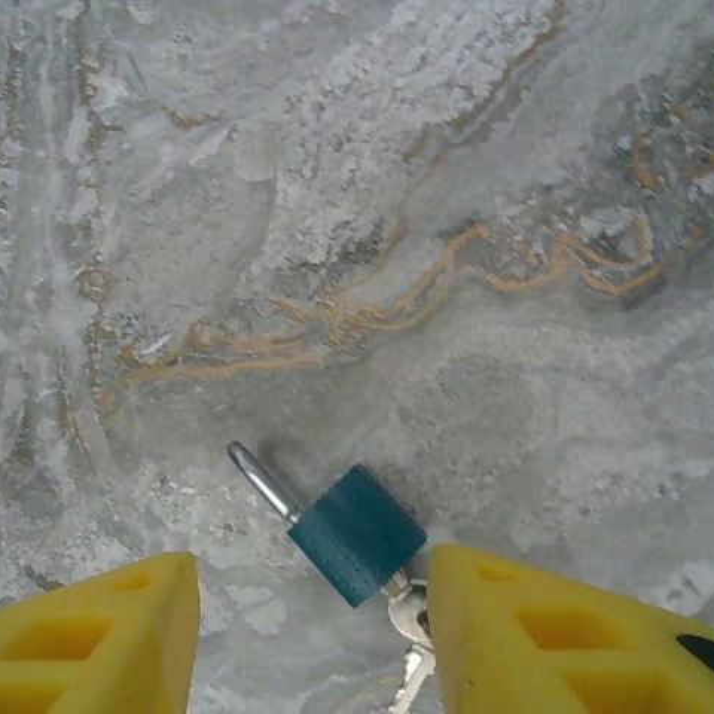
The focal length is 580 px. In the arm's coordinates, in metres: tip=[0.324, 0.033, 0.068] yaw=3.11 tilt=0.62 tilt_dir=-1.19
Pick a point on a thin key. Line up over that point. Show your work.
Thin key: at (418, 662)
Where the gripper would land: (365, 530)
Error right in the image: about 0.010 m
Error up in the image: about -0.033 m
Image right, in the arm's axes = (cos(yaw), sin(yaw)) = (cos(3.11), sin(3.11)) = (-1.000, 0.032)
Image up, in the arm's axes = (-sin(yaw), cos(yaw)) = (-0.032, -1.000)
Move = error right * image right + error up * image up = 0.010 * (-1.000, 0.032) + (-0.033) * (-0.032, -1.000) = (-0.009, 0.033) m
New position = tip + move = (0.324, 0.033) + (-0.009, 0.033) = (0.315, 0.066) m
Distance to move = sqrt((-0.009)^2 + 0.033^2) = 0.034 m
Lined up before the move (within 0.02 m)? 0.034 >= 0.02, so no
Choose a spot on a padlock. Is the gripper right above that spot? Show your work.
Padlock: at (356, 531)
Where the gripper would land: (365, 530)
Error right in the image: about -0.002 m
Error up in the image: about 0.000 m
Image right, in the arm's axes = (cos(yaw), sin(yaw)) = (cos(3.11), sin(3.11)) = (-1.000, 0.032)
Image up, in the arm's axes = (-sin(yaw), cos(yaw)) = (-0.032, -1.000)
Move = error right * image right + error up * image up = -0.002 * (-1.000, 0.032) + 0.000 * (-0.032, -1.000) = (0.002, 0.000) m
New position = tip + move = (0.324, 0.033) + (0.002, 0.000) = (0.326, 0.033) m
Distance to move = sqrt(0.002^2 + 0.000^2) = 0.002 m
Lined up (within 0.02 m)? 0.002 < 0.02, so yes
